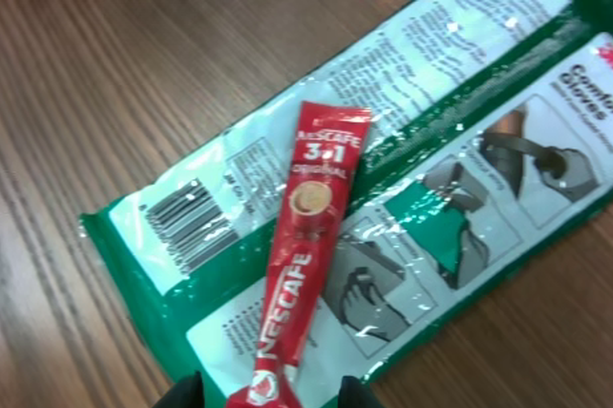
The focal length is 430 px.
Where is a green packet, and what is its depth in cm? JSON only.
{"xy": [529, 95], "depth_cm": 19.4}
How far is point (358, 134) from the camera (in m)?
0.196
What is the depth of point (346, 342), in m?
0.185
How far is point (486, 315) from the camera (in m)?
0.193
